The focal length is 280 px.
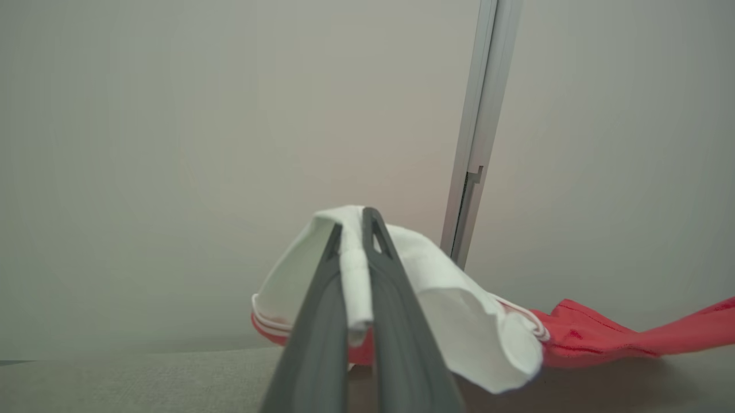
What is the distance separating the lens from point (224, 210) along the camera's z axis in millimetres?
487

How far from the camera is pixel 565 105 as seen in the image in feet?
1.619

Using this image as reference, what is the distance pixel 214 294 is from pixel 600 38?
842mm

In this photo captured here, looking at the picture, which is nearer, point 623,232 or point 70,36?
point 70,36

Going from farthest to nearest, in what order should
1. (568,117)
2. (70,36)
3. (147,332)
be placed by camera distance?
(147,332) > (568,117) > (70,36)

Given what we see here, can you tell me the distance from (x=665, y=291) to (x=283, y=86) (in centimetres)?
101.3

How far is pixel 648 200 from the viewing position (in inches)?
22.89

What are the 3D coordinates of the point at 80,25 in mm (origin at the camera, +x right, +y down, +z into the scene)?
(-409, -252, 371)

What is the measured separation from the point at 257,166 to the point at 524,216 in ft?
1.690

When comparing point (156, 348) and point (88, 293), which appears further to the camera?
point (156, 348)

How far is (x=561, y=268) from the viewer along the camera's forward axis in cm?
61.4

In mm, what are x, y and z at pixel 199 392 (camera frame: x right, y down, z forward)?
(-141, 162, 231)

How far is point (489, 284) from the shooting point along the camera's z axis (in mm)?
609

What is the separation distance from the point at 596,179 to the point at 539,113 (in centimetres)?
19.9

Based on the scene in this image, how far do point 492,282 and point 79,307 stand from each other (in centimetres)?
83.7

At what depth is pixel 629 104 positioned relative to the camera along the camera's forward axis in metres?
0.505

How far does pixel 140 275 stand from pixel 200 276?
4.25 inches

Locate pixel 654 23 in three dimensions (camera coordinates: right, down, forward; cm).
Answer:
(51.1, -31.7, 46.2)

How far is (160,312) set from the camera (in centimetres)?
54.0

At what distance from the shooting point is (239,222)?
49.7 cm

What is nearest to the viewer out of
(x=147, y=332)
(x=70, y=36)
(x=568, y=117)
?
(x=70, y=36)

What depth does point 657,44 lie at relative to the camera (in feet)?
1.557

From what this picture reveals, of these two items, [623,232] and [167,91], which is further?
[623,232]
